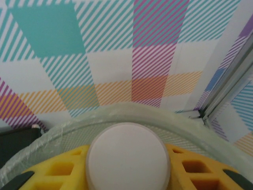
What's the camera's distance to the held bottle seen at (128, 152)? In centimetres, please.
Close to 6.8 cm.

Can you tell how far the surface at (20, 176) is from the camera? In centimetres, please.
It's 5.8 cm away.

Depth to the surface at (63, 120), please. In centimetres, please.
The depth is 45.4 cm.

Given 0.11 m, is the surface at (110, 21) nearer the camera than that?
no

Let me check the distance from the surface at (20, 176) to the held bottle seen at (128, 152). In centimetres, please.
roughly 4.3 cm

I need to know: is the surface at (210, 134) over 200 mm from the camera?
no

